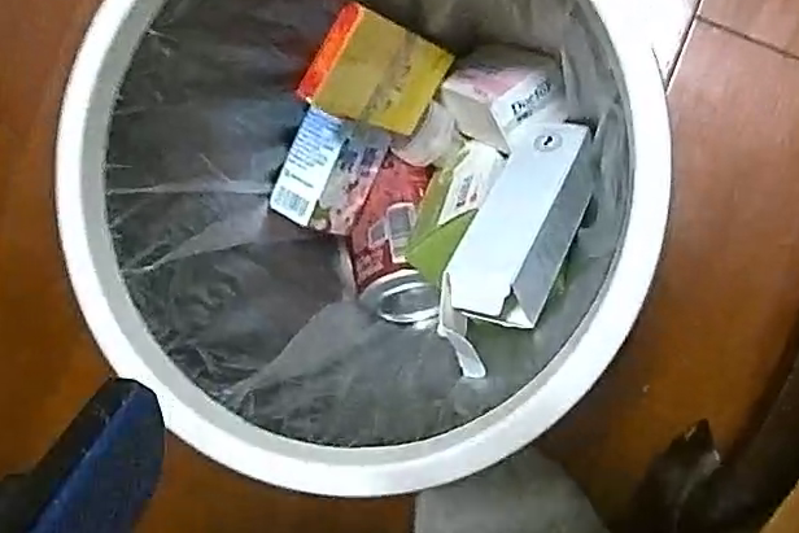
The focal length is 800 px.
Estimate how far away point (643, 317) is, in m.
0.539
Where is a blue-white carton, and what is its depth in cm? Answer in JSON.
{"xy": [319, 175], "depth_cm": 44.8}
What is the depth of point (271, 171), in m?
0.455
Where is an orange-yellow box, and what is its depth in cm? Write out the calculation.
Pixel: (375, 66)
Edge pixels: (351, 120), (402, 26)
Size in the image = sqrt((402 - 351)**2 + (120 - 26)**2) = 107 px
Physical size ~ 5.7 cm
Distance from the camera = focal length * physical size / size in the image = 800 * 5.7 / 107 = 42.6 cm
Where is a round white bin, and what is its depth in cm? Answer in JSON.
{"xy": [91, 105], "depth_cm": 31.1}
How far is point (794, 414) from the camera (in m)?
0.452
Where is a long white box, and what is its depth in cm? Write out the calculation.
Pixel: (519, 235)
Edge pixels: (484, 199), (571, 243)
Size in the image = sqrt((571 - 484)**2 + (243 - 199)**2) = 97 px
Physical size ~ 4.7 cm
Distance from the camera = focal length * physical size / size in the image = 800 * 4.7 / 97 = 38.8 cm
